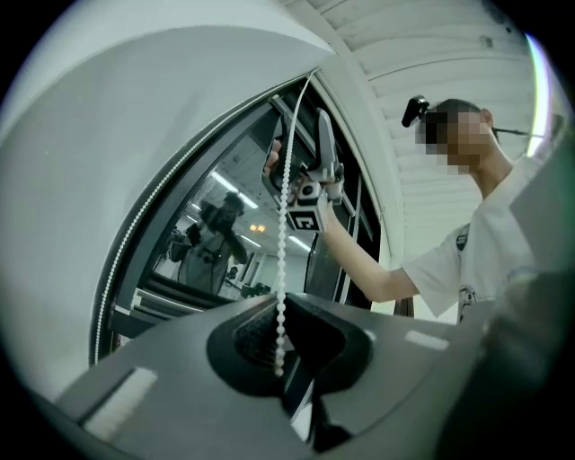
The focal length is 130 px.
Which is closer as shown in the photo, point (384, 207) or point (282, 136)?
point (282, 136)

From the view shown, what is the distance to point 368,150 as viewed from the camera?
998mm

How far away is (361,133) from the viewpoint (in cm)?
89.9

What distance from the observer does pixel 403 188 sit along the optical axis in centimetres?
138.4

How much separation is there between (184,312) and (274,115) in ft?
2.159

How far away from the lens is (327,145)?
0.583ft

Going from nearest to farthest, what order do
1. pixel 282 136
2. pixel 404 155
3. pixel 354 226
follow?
pixel 282 136 → pixel 354 226 → pixel 404 155

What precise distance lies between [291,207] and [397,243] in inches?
107.90

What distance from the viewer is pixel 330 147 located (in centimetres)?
17.8

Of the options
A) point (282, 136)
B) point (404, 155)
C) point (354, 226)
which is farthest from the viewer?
point (404, 155)

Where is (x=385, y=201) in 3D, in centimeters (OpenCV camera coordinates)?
(119.6, -33.0, 140.2)

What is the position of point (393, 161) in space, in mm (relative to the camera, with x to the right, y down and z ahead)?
(1128, -713, 1116)

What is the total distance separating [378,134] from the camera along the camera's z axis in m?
0.874

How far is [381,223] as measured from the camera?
150.5cm

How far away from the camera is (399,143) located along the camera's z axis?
1.009 metres

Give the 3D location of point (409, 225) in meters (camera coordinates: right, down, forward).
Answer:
(2.048, -0.068, 1.808)

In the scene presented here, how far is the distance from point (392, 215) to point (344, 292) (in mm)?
1536

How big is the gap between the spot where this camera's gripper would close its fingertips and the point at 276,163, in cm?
17.3

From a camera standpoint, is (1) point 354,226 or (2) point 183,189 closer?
(2) point 183,189

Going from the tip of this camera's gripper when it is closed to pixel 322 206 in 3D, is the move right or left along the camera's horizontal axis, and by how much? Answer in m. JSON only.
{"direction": "right", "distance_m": 0.049}

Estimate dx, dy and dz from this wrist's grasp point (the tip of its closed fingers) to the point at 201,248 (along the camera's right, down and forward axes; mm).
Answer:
(-208, -8, 180)

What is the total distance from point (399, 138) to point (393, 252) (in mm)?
2125

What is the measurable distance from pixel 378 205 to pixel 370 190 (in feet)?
1.226

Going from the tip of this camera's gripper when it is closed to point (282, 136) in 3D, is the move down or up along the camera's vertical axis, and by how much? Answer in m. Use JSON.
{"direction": "up", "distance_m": 0.196}

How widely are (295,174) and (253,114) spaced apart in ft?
0.964

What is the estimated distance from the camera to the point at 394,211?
4.921ft

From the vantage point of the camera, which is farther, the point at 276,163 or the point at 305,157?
the point at 305,157
